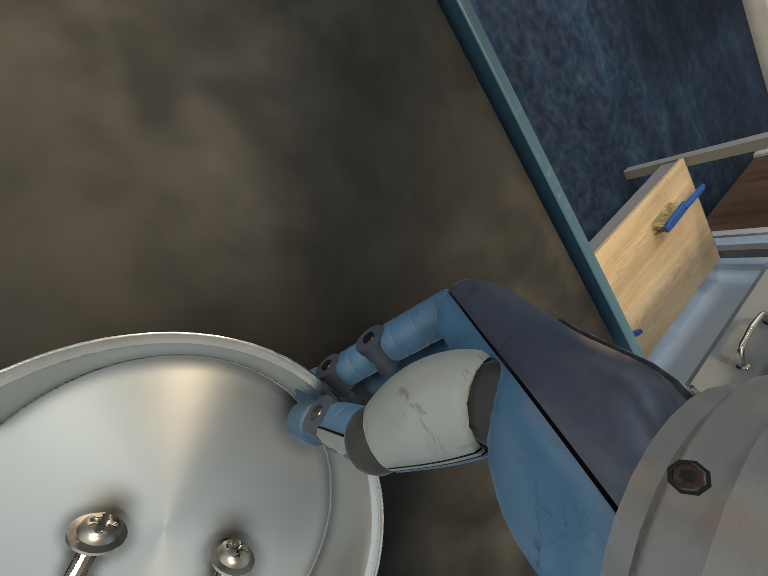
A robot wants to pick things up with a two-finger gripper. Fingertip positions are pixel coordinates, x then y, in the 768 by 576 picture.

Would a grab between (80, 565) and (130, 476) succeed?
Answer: Yes

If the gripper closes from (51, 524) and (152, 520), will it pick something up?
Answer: Yes

